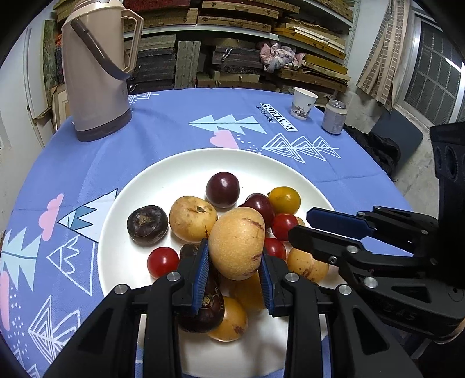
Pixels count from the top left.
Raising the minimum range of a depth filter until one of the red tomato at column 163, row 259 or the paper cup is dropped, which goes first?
the red tomato
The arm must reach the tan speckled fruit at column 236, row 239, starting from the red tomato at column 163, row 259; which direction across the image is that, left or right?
right
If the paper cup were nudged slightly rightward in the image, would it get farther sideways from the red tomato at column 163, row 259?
yes
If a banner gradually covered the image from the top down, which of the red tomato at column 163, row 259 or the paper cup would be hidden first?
the paper cup
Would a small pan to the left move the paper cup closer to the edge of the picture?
yes
